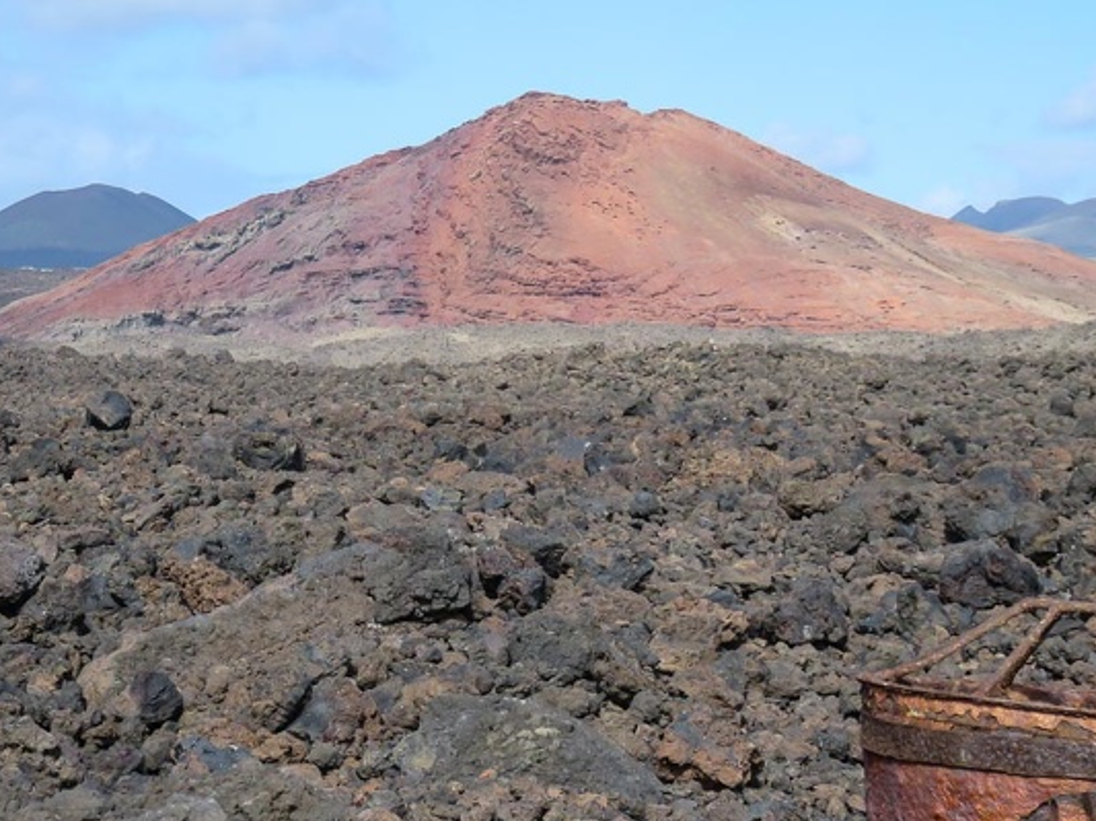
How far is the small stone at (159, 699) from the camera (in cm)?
584.0
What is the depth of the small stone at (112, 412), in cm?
1050.0
